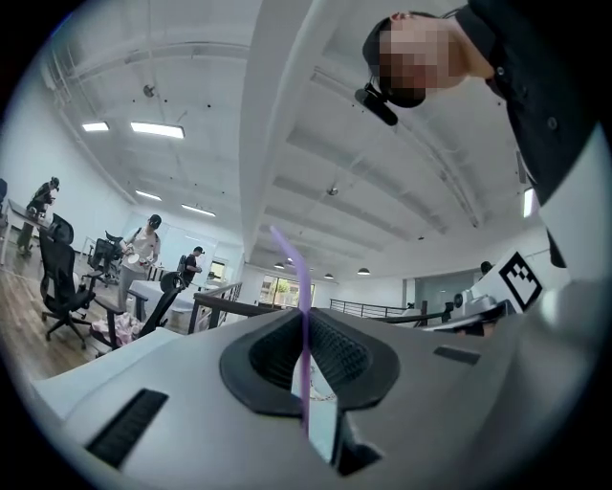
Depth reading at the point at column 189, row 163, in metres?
2.94 m
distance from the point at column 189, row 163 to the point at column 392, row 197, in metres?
5.22 m
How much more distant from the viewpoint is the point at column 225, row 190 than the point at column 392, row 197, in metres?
1.09 m
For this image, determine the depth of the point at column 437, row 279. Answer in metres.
4.90 m
